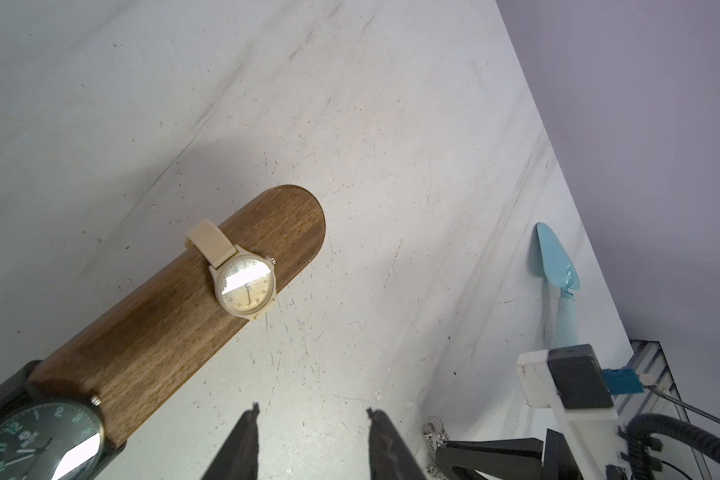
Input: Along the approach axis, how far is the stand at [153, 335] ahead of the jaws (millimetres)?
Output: Around 53 mm
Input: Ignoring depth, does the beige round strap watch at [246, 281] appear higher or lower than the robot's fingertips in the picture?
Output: Higher
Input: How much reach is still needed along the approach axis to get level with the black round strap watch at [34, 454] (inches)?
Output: Around 0.5 in
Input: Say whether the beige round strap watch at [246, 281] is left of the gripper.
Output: Yes
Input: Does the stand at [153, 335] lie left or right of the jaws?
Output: Left
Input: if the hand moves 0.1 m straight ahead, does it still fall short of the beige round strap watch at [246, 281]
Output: No
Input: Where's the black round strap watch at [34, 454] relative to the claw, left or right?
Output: Left
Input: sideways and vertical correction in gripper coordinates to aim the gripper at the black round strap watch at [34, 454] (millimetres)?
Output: Left: 111 mm and down: 32 mm
